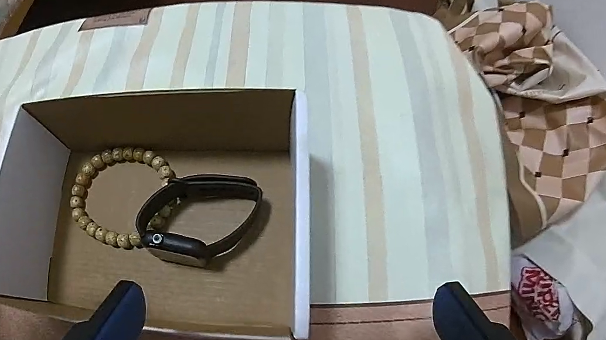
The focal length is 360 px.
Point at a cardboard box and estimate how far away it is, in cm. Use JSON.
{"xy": [38, 262], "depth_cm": 19.4}
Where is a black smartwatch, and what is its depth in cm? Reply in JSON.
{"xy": [172, 246], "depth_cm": 18.4}
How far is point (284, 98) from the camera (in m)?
0.18
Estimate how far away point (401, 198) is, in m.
0.23
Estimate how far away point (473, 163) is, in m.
0.24
